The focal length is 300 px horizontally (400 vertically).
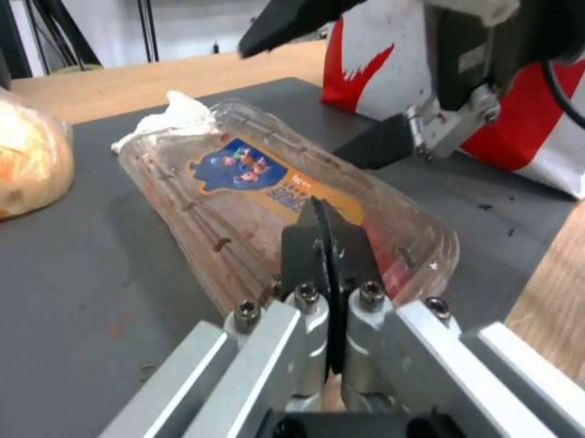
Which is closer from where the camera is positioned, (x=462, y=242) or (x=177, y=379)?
(x=177, y=379)

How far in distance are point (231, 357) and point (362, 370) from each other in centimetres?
4.1

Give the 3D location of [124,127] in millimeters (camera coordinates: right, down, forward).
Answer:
(-190, -79, 334)

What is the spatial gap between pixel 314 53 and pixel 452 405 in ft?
2.226

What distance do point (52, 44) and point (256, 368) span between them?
91.72 inches

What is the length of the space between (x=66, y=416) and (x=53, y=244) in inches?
4.29

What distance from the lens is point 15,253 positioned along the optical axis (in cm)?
18.7

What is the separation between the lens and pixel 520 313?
0.533 ft

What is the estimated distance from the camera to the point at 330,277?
0.362ft

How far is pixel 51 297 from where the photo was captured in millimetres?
163

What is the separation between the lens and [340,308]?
9.8cm

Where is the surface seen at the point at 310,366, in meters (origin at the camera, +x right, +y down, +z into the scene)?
(0.006, 0.034, 0.092)

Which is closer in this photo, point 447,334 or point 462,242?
point 447,334

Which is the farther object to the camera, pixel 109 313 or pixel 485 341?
pixel 109 313

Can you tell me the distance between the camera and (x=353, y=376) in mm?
96

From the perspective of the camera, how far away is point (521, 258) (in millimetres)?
192

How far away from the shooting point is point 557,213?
23.1cm

